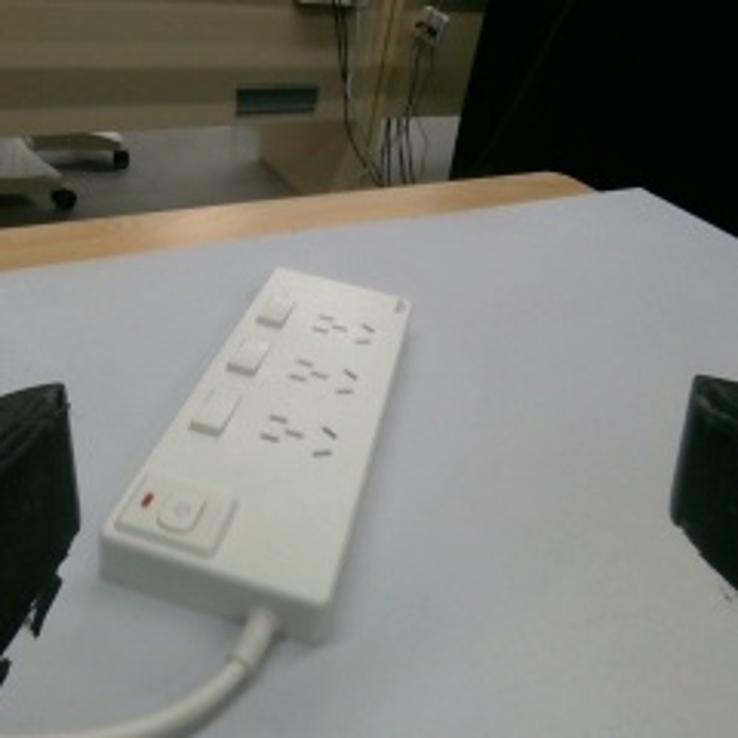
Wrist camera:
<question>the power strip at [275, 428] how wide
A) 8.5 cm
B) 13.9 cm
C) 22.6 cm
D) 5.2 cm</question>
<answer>A</answer>
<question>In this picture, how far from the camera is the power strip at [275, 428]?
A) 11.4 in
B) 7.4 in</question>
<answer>A</answer>
